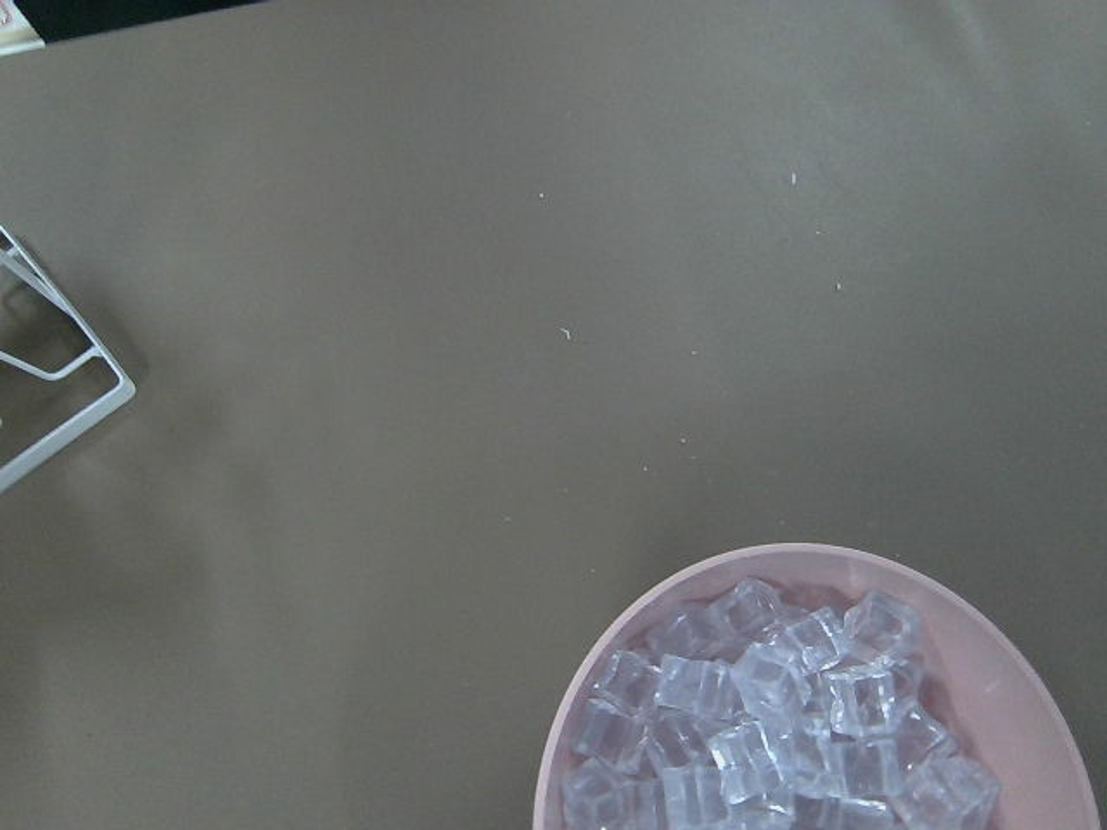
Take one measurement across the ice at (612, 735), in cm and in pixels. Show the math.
Actual size ≈ 2.1 cm
Opposite edges: (602, 758), (623, 712)
Size in pixels = √((623 - 602)² + (758 - 712)²) = 51 px
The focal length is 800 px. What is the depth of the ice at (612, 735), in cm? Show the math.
Depth = focal length × actual size / size in pixels = 800 × 2.1 / 51 = 32.9 cm
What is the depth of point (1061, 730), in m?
0.288
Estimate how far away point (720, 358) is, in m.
0.432
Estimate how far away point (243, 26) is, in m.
0.485
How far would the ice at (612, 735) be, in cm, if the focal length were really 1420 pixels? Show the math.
Depth = focal length × actual size / size in pixels = 1420 × 2.1 / 51 = 58.5 cm
